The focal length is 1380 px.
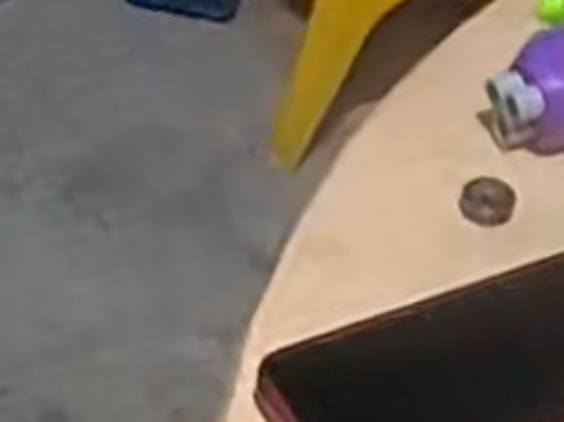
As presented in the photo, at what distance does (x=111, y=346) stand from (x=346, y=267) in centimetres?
95.2

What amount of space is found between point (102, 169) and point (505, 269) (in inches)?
47.78

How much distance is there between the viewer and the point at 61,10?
1893 millimetres

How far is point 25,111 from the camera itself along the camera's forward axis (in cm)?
175.7

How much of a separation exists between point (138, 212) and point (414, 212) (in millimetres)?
1105

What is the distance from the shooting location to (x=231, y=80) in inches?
72.89

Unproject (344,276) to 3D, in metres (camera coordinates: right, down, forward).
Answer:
(0.024, 0.026, 0.546)

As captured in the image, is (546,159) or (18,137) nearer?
(546,159)

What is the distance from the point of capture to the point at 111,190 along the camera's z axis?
168.3cm

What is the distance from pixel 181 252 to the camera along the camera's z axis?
1609 millimetres

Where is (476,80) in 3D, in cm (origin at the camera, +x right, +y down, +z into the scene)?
(8.7, -5.9, 63.2)

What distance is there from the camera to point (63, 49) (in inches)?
73.01

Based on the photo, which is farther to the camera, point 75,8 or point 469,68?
point 75,8

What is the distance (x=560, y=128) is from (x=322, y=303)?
0.489ft

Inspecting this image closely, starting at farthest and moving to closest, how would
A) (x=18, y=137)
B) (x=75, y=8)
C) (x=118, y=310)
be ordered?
1. (x=75, y=8)
2. (x=18, y=137)
3. (x=118, y=310)

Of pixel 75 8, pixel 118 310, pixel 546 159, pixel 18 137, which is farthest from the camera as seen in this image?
pixel 75 8

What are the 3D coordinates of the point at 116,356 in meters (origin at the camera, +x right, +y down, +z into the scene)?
(-0.176, 0.155, 1.461)

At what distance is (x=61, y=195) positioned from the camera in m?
1.665

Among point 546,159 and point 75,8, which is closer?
point 546,159

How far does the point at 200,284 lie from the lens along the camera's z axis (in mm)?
1559

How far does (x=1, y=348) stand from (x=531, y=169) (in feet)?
3.205

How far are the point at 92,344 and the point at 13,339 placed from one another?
0.296 feet

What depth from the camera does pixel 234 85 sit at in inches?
72.78
